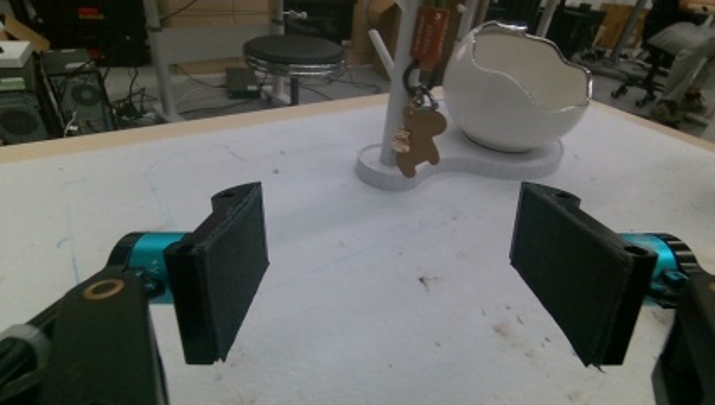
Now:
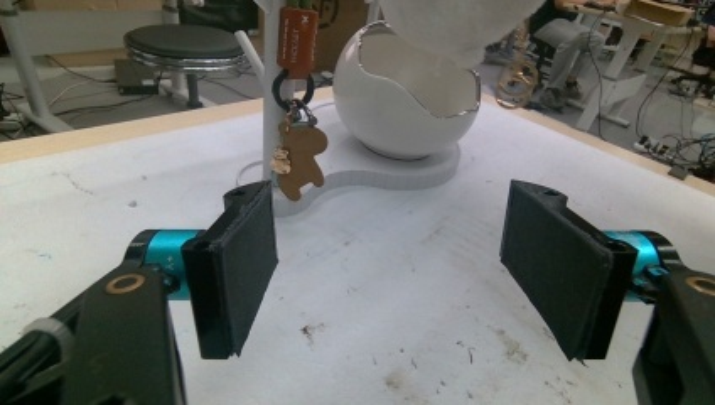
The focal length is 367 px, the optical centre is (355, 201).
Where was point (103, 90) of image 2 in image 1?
[215, 94]
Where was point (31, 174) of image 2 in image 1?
[202, 144]
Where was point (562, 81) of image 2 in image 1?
[680, 93]
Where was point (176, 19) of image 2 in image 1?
[281, 31]
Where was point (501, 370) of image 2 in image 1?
hidden
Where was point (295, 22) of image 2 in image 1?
[430, 19]
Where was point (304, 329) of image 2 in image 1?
[420, 279]
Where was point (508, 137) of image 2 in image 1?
[615, 140]
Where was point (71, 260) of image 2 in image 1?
hidden
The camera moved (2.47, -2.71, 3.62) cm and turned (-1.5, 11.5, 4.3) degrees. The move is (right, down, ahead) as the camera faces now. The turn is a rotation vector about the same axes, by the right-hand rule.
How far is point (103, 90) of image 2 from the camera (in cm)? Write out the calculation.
Match in image 1: (215, 94)
Lens distortion: small
With the camera's turn undone = (215, 94) rotated by (1.5, -11.5, -4.3) degrees = (111, 86)
Disparity in x = 111 - 103 = 8 px, too small to triangulate
Depth by eye: about 172.7 cm
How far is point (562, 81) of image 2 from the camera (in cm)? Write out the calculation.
Match in image 1: (680, 93)
Lens distortion: small
With the camera's turn undone = (680, 93) rotated by (1.5, -11.5, -4.3) degrees = (561, 79)
Disparity in y = 79 - 81 = -2 px, too small to triangulate
Depth by eye: about 306.3 cm
